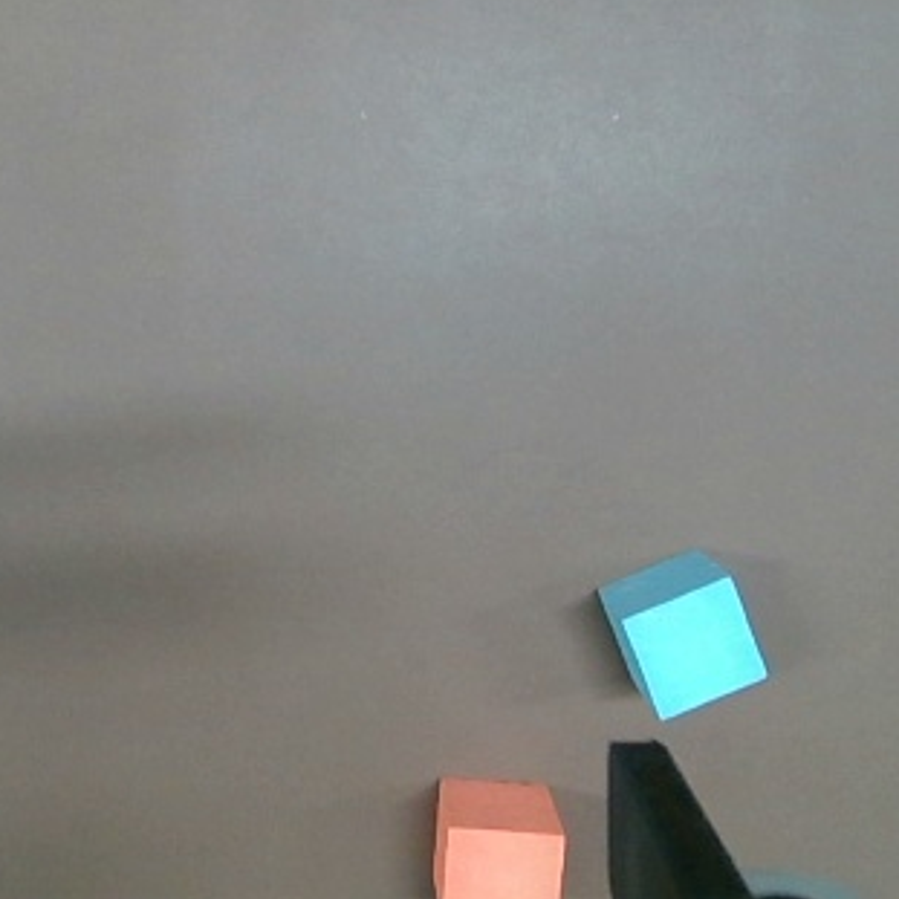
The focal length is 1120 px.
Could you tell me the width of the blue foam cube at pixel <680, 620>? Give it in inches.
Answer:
It measures about 2.6 in.
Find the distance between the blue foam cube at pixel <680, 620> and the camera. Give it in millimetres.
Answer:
The camera is 579 mm from the blue foam cube at pixel <680, 620>.
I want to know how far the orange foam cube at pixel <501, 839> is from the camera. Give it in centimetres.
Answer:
Its depth is about 58.7 cm.
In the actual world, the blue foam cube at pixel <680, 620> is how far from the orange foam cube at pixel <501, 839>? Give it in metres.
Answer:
It's about 0.150 m.
